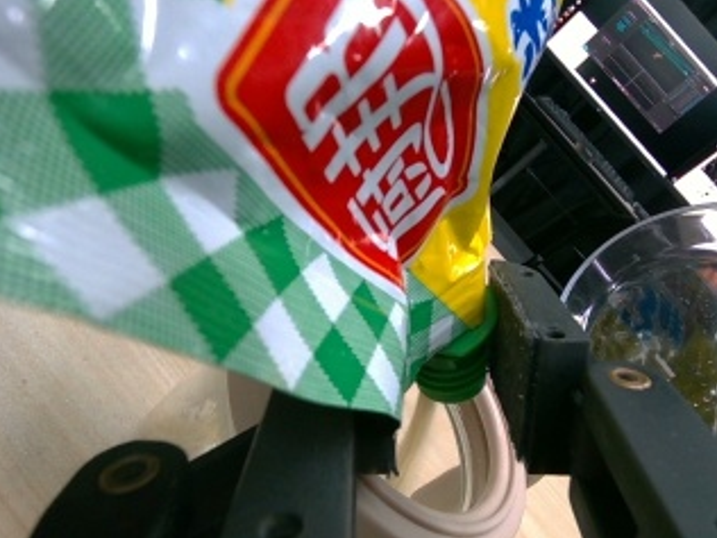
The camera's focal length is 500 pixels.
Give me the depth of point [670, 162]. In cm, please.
154.9 centimeters

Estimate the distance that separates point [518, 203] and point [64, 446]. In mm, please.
2090 millimeters

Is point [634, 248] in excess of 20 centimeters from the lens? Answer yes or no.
No

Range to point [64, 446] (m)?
0.151 meters

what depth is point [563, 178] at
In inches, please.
77.4 inches

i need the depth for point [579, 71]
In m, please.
1.586 meters

